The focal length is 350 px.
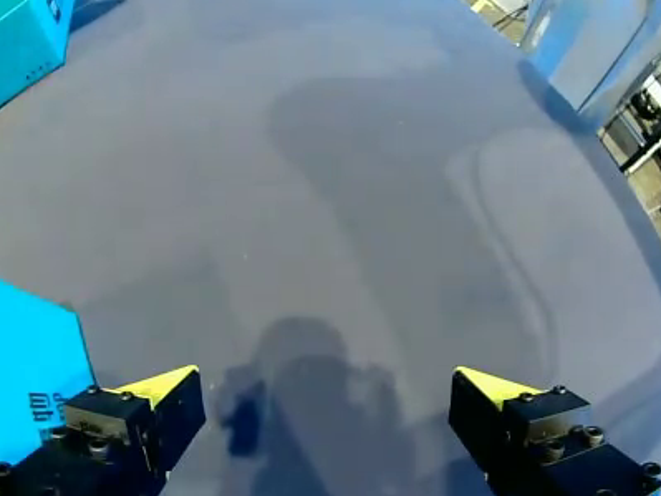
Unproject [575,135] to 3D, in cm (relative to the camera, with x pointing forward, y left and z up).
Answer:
(35.9, -32.2, 14.5)

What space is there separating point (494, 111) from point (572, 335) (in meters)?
0.262

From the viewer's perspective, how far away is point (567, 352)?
0.263 meters

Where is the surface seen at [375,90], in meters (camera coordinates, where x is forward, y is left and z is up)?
(0.356, -0.049, 0.173)

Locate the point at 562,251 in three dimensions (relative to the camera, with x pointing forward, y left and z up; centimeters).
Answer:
(29.9, -23.5, -0.5)

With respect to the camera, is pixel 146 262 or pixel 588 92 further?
pixel 588 92

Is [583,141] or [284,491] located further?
[583,141]

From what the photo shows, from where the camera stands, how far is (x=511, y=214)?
309 mm

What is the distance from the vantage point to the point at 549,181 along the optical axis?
0.328 m

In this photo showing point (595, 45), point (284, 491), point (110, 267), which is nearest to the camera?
point (284, 491)

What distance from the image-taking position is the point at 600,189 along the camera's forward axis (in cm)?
33.1

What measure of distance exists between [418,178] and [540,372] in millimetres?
213

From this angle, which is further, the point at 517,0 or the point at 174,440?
the point at 517,0

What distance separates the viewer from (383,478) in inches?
8.79

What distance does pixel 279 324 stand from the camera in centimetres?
26.3

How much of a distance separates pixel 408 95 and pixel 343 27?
148 mm

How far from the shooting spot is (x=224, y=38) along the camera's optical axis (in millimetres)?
384

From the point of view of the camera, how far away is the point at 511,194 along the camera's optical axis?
31.7 centimetres

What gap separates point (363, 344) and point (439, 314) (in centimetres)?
6.7

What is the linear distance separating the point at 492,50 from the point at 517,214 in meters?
0.273

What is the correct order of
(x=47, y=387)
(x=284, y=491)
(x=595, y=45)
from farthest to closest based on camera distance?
(x=595, y=45) → (x=284, y=491) → (x=47, y=387)

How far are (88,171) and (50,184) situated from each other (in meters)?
0.057

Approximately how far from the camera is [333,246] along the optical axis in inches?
11.37
